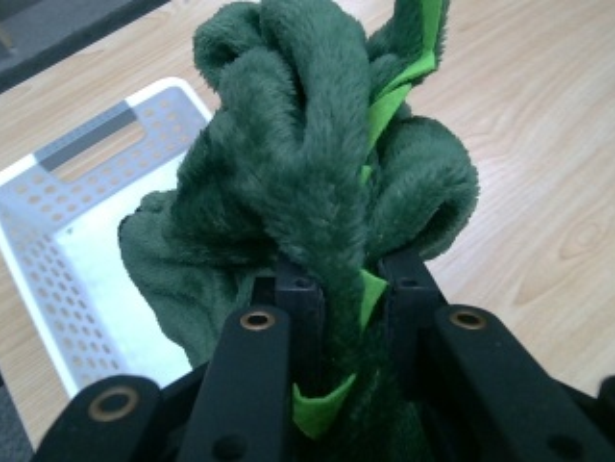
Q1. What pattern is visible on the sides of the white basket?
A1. Rows of small holes

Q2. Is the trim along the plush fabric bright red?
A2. No, the trim along the plush fabric is bright green.

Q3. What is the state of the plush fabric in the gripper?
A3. The plush fabric is bunched up and held between the gripper's jaws.

Q4. Is the spot at (539, 60) more in the foreground than the basket @ (70, 231)? Return JSON.
A4. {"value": false}

Q5. depth from camera for the green cloth @ (321, 181)
(in inches) Round it. Return JSON.
A5. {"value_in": 3}

Q6. Estimate the true distance between the green cloth @ (321, 181) and the basket @ (70, 231). (in inches) Round it. Return JSON.
A6. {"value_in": 14}

